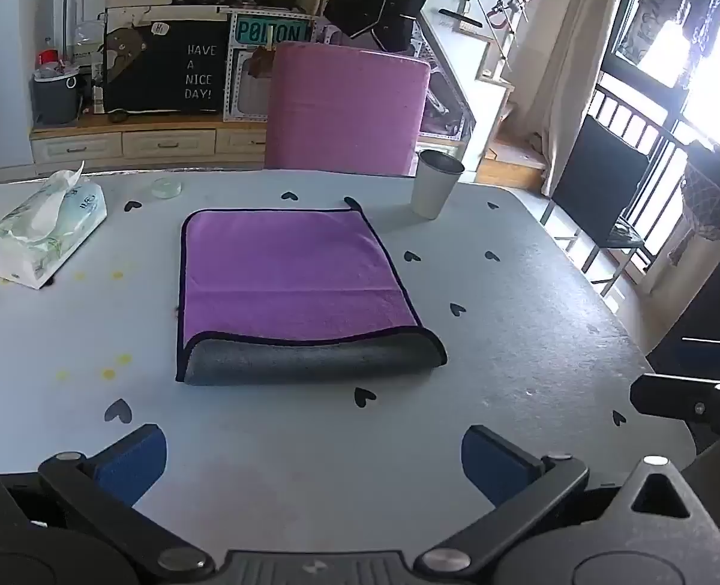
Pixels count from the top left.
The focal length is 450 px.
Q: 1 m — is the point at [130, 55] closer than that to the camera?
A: No.
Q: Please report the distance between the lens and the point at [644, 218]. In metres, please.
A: The depth is 2.46 m.
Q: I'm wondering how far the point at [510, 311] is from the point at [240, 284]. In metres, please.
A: Straight line: 0.39 m.
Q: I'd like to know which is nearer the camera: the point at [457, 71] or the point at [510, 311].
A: The point at [510, 311] is nearer the lens.
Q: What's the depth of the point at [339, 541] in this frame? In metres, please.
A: Around 0.35 m.
